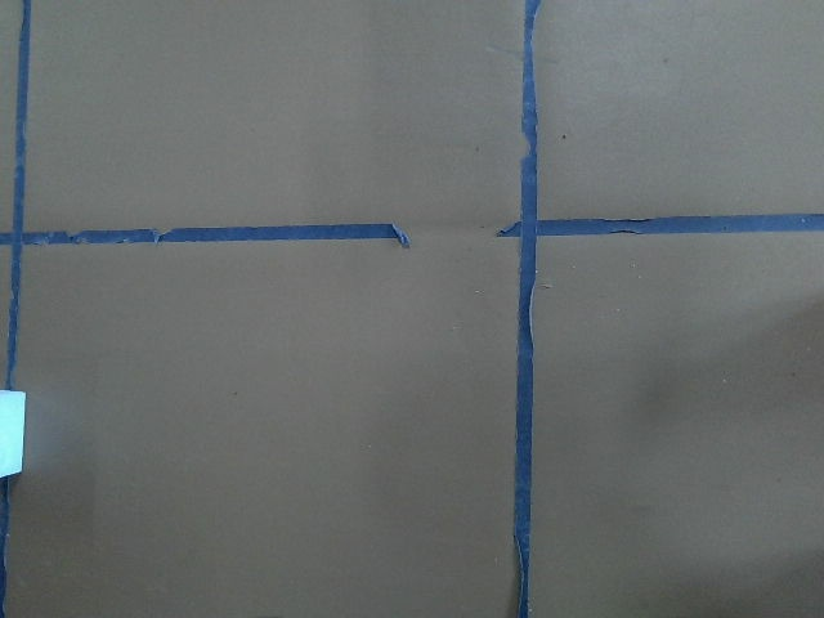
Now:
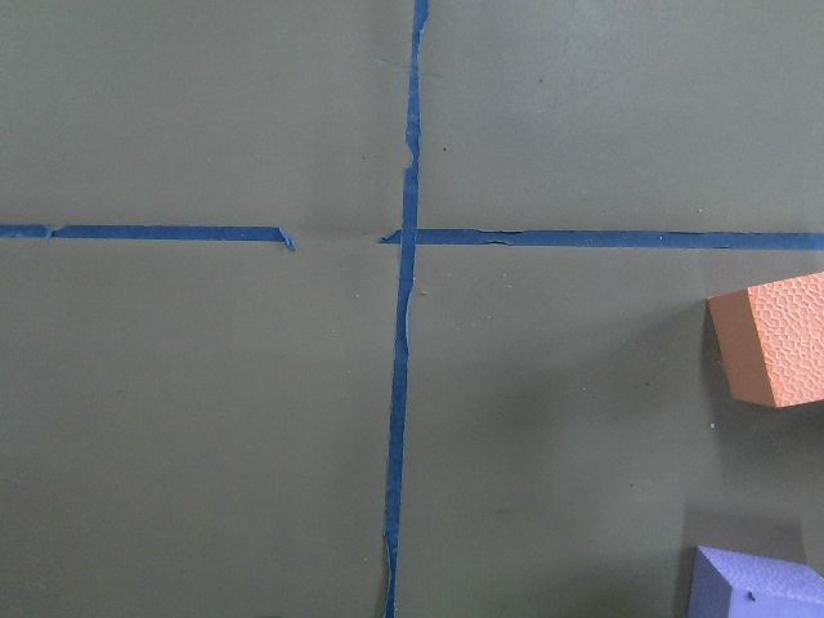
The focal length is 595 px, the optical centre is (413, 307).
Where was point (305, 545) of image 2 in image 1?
[432, 545]
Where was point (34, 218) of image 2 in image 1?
[140, 223]
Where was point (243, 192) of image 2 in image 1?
[353, 189]
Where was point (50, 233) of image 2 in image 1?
[158, 238]
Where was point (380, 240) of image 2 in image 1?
[498, 233]
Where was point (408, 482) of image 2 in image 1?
[538, 480]
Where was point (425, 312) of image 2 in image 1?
[549, 306]
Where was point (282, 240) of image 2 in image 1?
[396, 236]
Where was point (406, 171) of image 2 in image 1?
[523, 161]
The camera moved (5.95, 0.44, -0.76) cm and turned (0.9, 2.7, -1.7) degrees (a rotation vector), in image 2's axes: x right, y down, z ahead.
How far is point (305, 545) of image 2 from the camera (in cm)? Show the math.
In image 1: (432, 545)
Lens distortion: small
Corrected for the turn = (432, 545) rotated by (-0.9, -2.7, 1.7) degrees = (397, 556)
Disparity in x = 397 - 305 = 92 px
Pixels from centre = 397 - 413 = -16 px
Depth = (focal length · move right - pixels from centre · move ahead) / disparity = (595 · 5.95 - (-16) · (-0.76)) / 92 = (3540.25 - 12.16) / 92 = 3528.09 / 92 = 38.3 cm
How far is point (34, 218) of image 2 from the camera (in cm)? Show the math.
In image 1: (140, 223)
Lens distortion: small
Corrected for the turn = (140, 223) rotated by (-0.9, -2.7, 1.7) degrees = (109, 222)
Disparity in x = 109 - 34 = 75 px
Pixels from centre = 109 - 413 = -304 px
Depth = (focal length · move right - pixels from centre · move ahead) / disparity = (595 · 5.95 - (-304) · (-0.76)) / 75 = (3540.25 - 231.04) / 75 = 3309.21 / 75 = 44.1 cm
